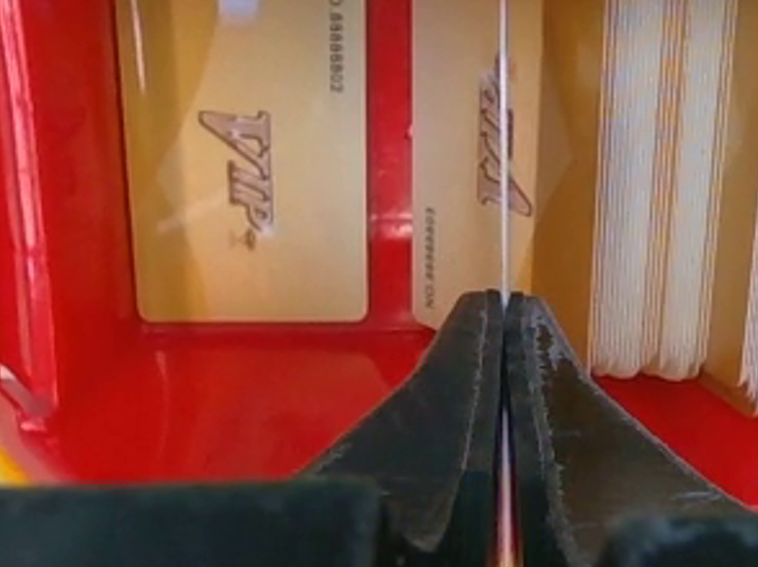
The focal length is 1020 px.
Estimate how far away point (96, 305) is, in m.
0.216
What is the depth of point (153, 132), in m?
0.228
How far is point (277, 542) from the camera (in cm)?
3.3
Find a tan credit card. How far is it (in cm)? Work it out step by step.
Location: (241, 50)
Opposite edges: (124, 139), (363, 136)
Size in the image = sqrt((363 - 124)**2 + (139 - 136)**2) = 239 px
Physical size ~ 5.4 cm
Depth = focal length * physical size / size in the image = 1020 * 5.4 / 239 = 23.0 cm
